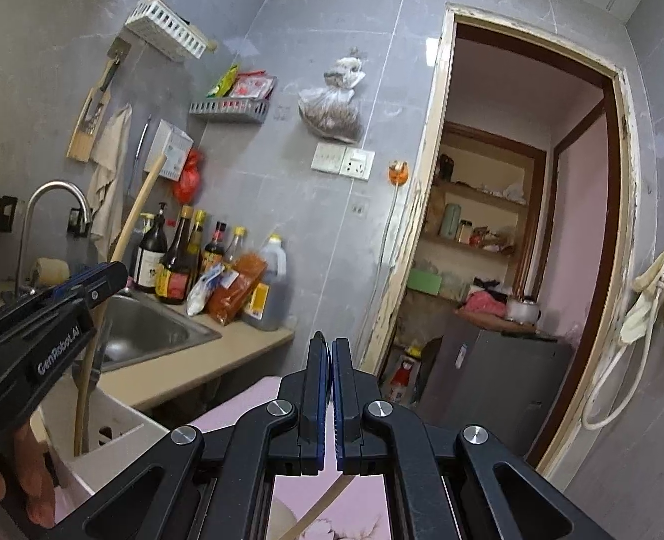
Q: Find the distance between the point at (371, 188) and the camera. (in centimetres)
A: 82.1
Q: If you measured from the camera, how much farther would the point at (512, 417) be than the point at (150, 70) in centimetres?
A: 38.5
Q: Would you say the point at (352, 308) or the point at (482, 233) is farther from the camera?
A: point at (482, 233)
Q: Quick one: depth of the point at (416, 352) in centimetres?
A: 190.1
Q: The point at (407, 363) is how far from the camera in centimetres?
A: 170.4
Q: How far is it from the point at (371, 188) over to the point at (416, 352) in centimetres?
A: 139.2
